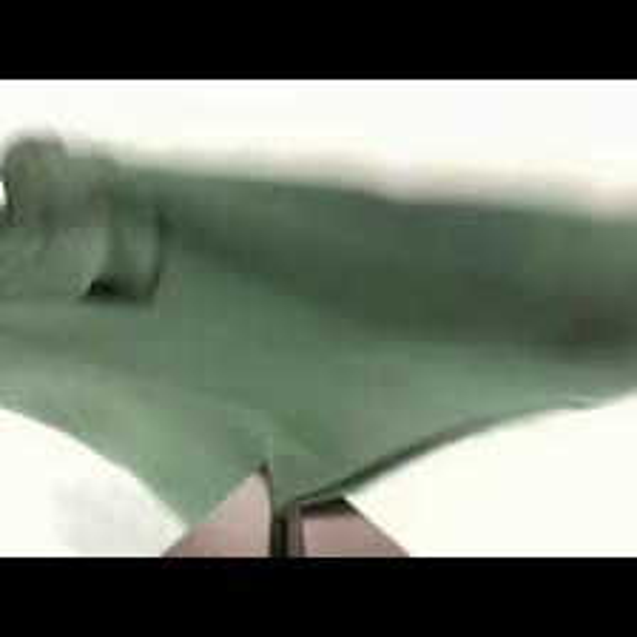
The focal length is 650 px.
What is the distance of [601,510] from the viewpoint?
38.2cm

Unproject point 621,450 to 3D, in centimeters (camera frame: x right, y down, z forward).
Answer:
(19.8, 5.6, 37.7)

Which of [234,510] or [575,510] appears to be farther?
[575,510]

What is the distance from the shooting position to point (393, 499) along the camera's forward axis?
44.9 cm

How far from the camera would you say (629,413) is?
37.5cm

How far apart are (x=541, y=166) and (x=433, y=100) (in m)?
0.084

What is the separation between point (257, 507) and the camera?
15.7 centimetres

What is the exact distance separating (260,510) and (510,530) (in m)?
0.303

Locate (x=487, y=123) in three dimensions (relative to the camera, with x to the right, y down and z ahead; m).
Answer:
(0.134, -0.146, 0.413)

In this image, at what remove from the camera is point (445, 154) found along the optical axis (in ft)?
1.379

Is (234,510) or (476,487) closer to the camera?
(234,510)

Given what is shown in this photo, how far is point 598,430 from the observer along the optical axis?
0.383 meters

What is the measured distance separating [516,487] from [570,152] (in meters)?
0.206

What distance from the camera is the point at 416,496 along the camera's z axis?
440 millimetres

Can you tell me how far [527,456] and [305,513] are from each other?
0.289m

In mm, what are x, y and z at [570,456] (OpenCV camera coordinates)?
(176, 61, 391)

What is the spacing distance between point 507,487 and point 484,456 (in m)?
0.023

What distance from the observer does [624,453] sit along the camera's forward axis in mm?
376

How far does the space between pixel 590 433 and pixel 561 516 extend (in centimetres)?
5.3

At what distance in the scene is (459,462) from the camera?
42.6 cm
